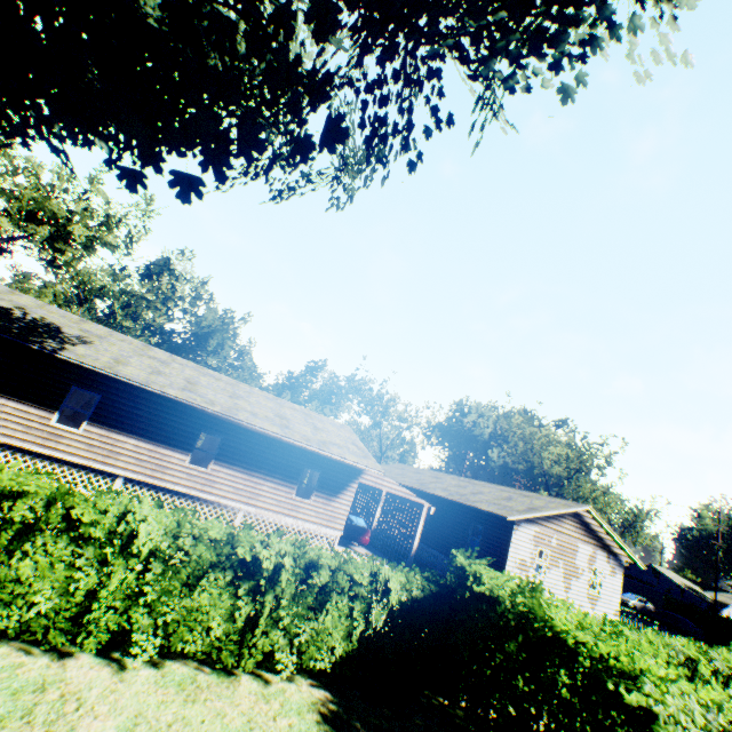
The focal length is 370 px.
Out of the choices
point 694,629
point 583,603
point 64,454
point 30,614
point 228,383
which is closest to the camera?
point 30,614

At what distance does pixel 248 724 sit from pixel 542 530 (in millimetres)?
19775

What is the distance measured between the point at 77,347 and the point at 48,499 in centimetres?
1136

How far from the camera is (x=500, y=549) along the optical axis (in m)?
20.0

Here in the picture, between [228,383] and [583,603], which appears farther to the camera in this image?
[583,603]

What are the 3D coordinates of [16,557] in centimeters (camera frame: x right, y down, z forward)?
(-503, 276, 527)

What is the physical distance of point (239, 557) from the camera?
6668 mm

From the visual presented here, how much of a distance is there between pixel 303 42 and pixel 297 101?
3229 millimetres

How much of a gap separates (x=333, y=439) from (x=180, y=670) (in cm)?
1355

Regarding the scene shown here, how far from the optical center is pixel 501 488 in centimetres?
2670

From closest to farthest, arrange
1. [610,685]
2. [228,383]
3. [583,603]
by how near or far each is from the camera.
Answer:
[610,685] → [228,383] → [583,603]

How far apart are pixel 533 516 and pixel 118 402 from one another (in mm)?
21531

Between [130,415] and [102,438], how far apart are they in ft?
4.16

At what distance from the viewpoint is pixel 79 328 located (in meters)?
16.9

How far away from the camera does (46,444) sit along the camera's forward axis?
13711 millimetres

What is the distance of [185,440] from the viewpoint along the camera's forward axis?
1577 cm

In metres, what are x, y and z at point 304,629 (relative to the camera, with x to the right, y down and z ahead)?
(-1.19, 5.11, 7.09)

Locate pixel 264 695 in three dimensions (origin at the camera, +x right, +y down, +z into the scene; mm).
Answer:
(-1725, 5624, 6238)

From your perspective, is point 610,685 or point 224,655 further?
point 224,655

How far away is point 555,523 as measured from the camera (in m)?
21.4

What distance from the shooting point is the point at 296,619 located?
699 cm

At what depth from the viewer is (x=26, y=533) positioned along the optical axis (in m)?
5.59

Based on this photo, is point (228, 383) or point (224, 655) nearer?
point (224, 655)
